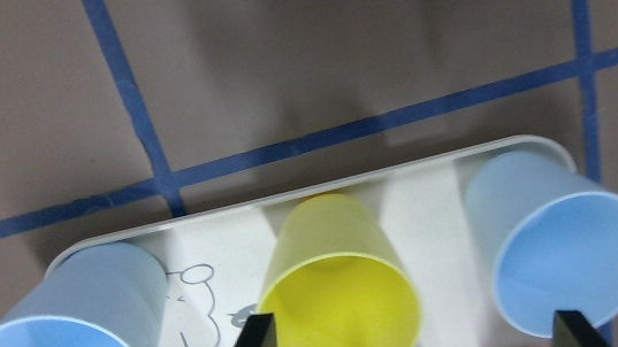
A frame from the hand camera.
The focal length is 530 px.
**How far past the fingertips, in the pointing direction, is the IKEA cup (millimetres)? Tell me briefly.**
Approx. 111 mm.

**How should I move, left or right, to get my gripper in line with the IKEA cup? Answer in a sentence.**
I'd say left.

